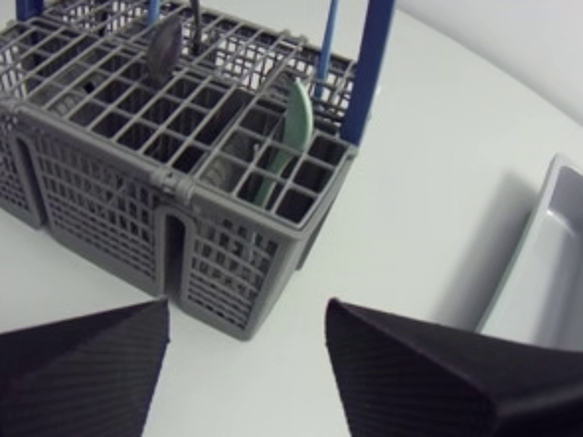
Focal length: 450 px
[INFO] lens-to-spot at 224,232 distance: 195 mm
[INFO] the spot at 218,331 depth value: 269 mm
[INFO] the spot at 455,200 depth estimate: 396 mm
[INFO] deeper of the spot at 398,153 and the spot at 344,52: The spot at 344,52
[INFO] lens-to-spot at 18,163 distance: 222 mm
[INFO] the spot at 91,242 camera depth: 252 mm
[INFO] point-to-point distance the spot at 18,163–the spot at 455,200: 353 mm
